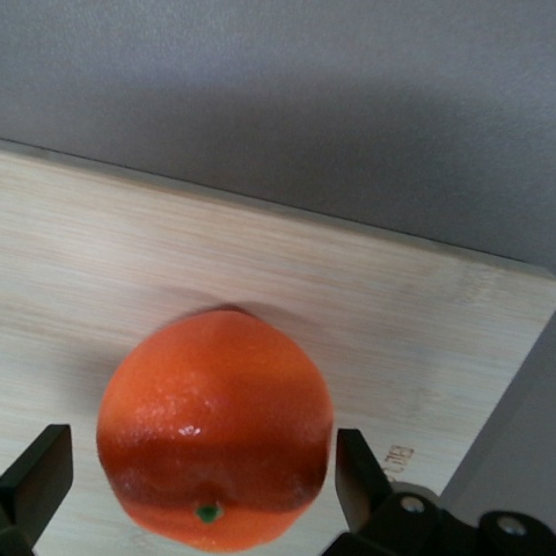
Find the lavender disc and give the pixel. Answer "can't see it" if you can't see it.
can't see it

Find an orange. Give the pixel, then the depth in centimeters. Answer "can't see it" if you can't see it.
216,430, 12.1 cm

